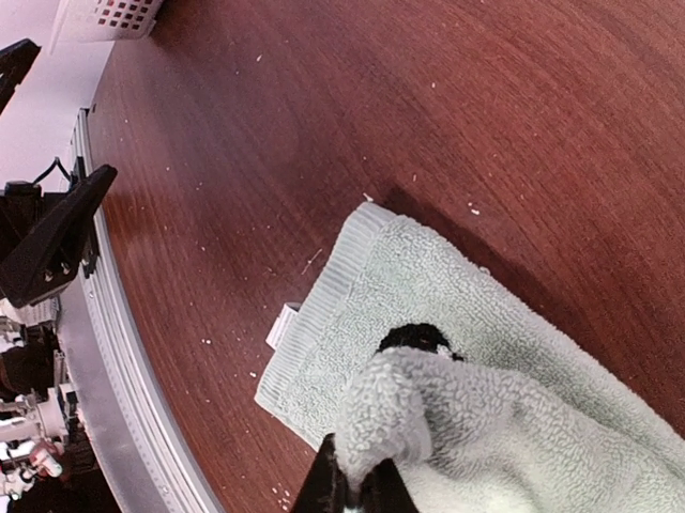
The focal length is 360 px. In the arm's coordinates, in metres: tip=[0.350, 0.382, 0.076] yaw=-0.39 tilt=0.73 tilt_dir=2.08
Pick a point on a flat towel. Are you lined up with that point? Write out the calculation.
Flat towel: at (364, 290)
Going straight down, the gripper lands at: (437, 386)
Error right in the picture ≈ -0.025 m
Error up in the picture ≈ 0.040 m
Picture right, in the arm's axes = (cos(yaw), sin(yaw)) = (cos(-0.39), sin(-0.39)) = (0.925, -0.380)
Picture up, in the arm's axes = (-sin(yaw), cos(yaw)) = (0.380, 0.925)
Move = error right · picture right + error up · picture up = -0.025 · (0.925, -0.380) + 0.040 · (0.380, 0.925) = (-0.008, 0.047) m
New position = tip + move = (0.350, 0.382) + (-0.008, 0.047) = (0.342, 0.429) m
Distance to move = √((-0.008)² + 0.047²) = 0.048 m
Lined up (within 0.02 m)? 0.048 ≥ 0.02, so no
